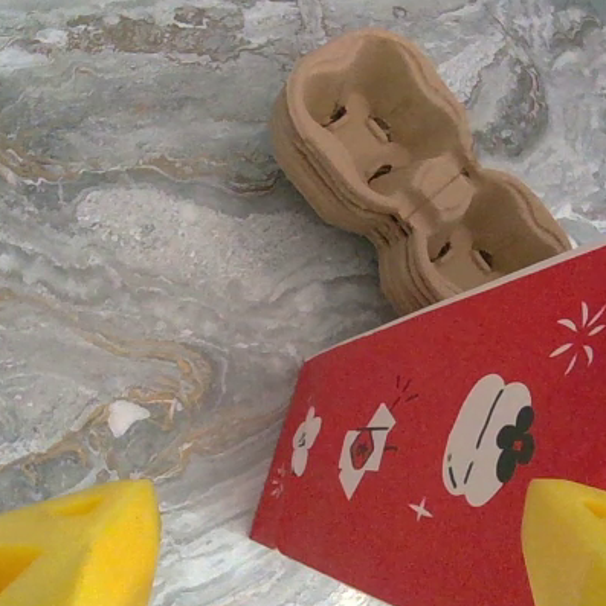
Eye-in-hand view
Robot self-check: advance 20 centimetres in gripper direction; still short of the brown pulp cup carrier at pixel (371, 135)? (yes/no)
yes
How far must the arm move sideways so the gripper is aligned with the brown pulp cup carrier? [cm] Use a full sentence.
The lateral move that lines the hand up with the brown pulp cup carrier is 2 centimetres to the right.
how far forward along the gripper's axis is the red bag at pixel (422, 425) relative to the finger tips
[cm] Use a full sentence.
Ignoring sideways offset, the red bag is ahead of the fingertips along the tool axis by 10 centimetres.
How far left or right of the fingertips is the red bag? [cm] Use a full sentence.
Taken left-right from the claw, the red bag is located 3 centimetres to the right.
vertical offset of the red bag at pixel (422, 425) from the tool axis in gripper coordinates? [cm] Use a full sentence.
In the gripper's own frame, the vertical correction needed to align with the red bag at pixel (422, 425) is 7 centimetres down.
